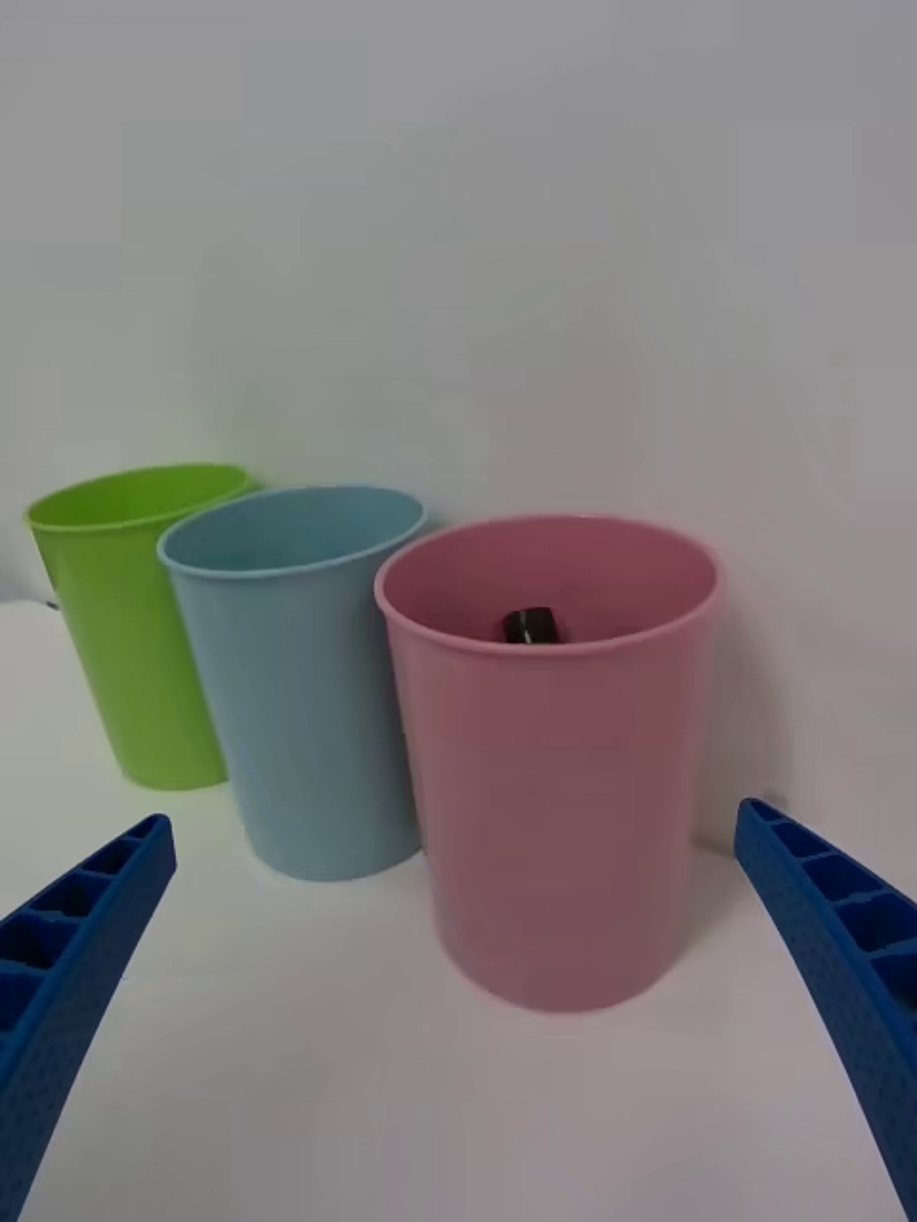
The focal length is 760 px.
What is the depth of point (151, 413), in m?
0.649
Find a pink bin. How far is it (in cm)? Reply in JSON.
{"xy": [554, 825], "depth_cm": 33.5}
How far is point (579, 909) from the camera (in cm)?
35.6
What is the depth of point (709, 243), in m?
0.348
